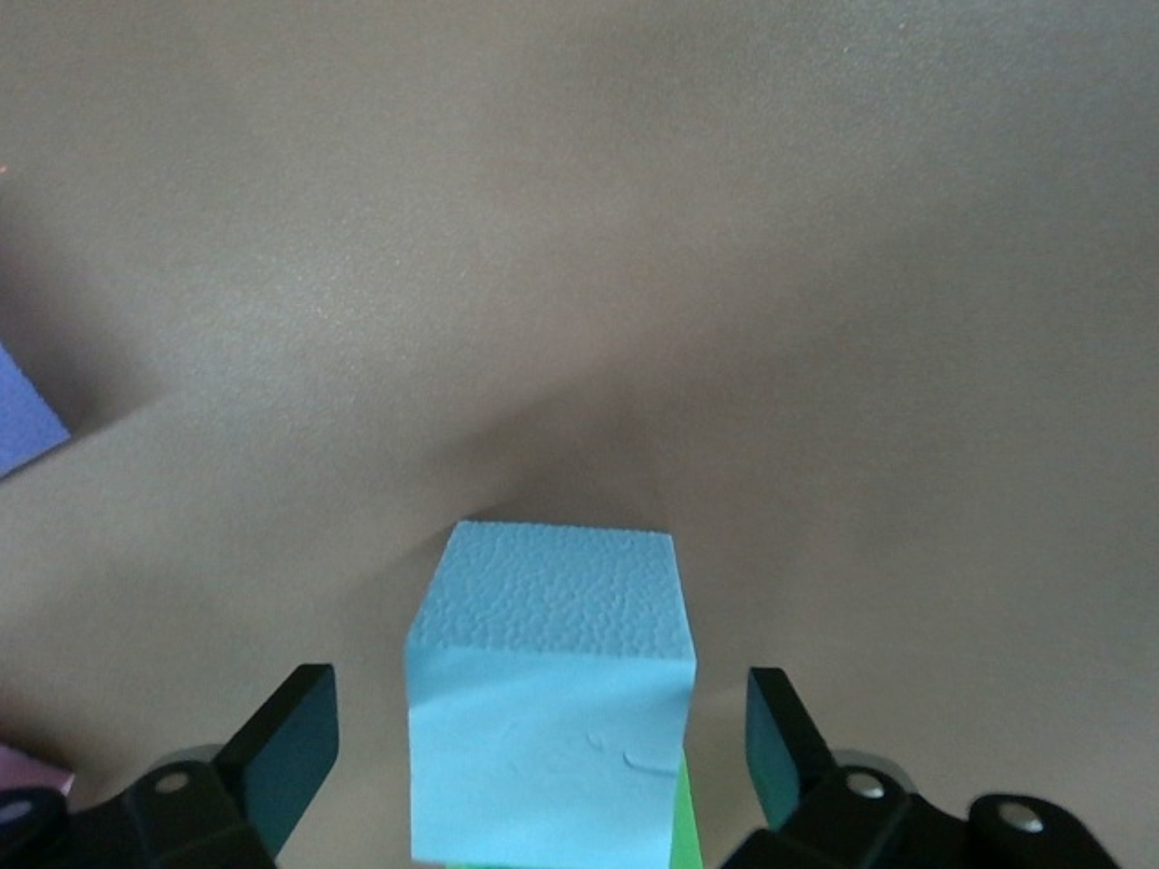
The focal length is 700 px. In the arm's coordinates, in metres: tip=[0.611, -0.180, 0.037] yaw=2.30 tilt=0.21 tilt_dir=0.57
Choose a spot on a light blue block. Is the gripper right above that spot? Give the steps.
Light blue block: at (553, 716)
Going straight down, the gripper lands at: (541, 707)
Offset right in the picture ~ 0.004 m
Offset up in the picture ~ 0.009 m
Picture right, in the arm's axes = (cos(yaw), sin(yaw)) = (cos(2.30), sin(2.30)) = (-0.666, 0.746)
Picture up, in the arm's axes = (-sin(yaw), cos(yaw)) = (-0.746, -0.666)
Move = offset right * picture right + offset up * picture up = 0.004 * (-0.666, 0.746) + 0.009 * (-0.746, -0.666) = (-0.009, -0.003) m
New position = tip + move = (0.611, -0.180) + (-0.009, -0.003) = (0.602, -0.183) m
Distance to move = sqrt((-0.009)**2 + (-0.003)**2) = 0.009 m
Lined up (within 0.02 m)? 0.009 < 0.02, so yes
